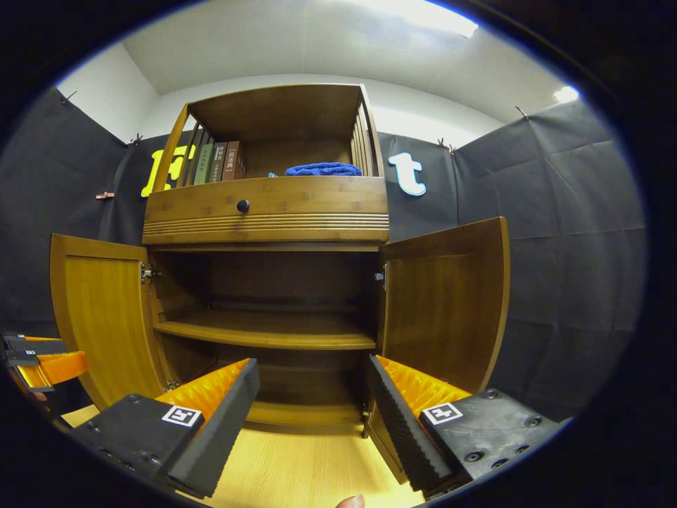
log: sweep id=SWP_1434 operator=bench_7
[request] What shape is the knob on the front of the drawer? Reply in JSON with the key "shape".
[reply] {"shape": "round"}
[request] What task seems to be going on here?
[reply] Possibly opening or closing the cabinet doors
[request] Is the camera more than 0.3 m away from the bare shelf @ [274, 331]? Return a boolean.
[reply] true
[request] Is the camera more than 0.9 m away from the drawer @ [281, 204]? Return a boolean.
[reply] false
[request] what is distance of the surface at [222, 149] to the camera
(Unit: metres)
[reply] 0.647 m
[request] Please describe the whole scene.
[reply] A brown wooden cabinet stands on a light wood surface, with its two lower doors open and empty shelves inside. Some books and a blue cloth sit in its open top section, above a closed drawer. Dark sheets hang around it with two big letters on them, and two black and orange gripper jaws reach in from the bottom.
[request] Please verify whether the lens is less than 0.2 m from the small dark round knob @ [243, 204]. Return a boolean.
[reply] false
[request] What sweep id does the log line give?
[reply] SWP_1434
